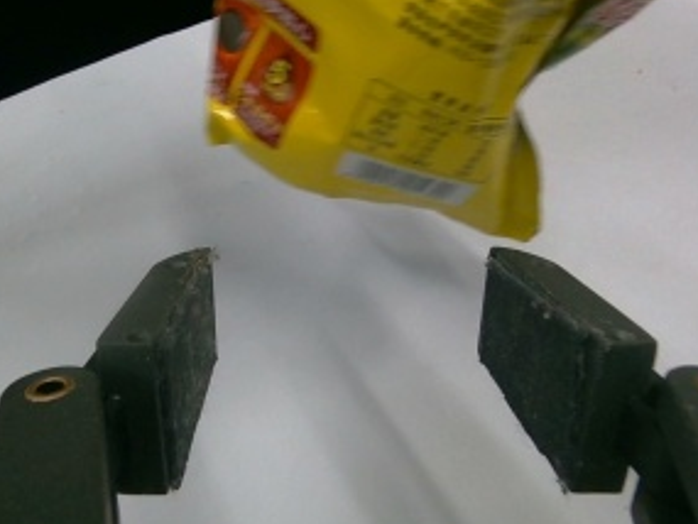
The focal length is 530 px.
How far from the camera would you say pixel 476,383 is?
16.6 centimetres
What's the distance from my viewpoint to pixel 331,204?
22.5 centimetres
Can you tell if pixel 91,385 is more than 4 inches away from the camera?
no
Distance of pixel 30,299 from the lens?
21.1 centimetres
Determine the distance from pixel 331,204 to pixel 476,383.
9.7 centimetres
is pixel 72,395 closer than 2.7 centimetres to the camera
no
